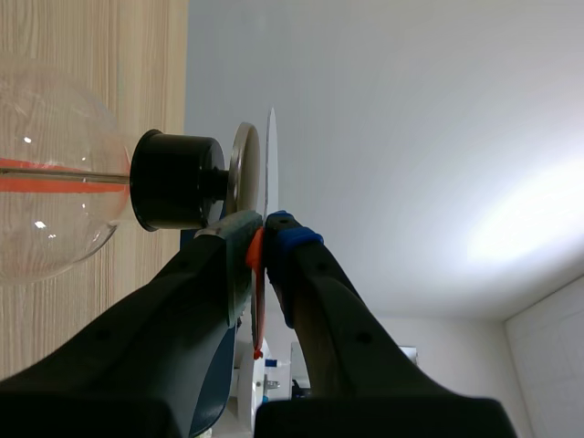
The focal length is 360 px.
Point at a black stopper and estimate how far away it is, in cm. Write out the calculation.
Position in the image: (177, 173)
Edges: (130, 180), (227, 180)
Apparent size = 227 - 130 = 97 px
Physical size ≈ 3.5 cm
Distance from the camera = focal length × physical size / apparent size = 360 × 3.5 / 97 = 13.0 cm
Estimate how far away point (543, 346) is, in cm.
230.2
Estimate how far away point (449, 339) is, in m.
2.642
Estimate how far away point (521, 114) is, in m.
1.097
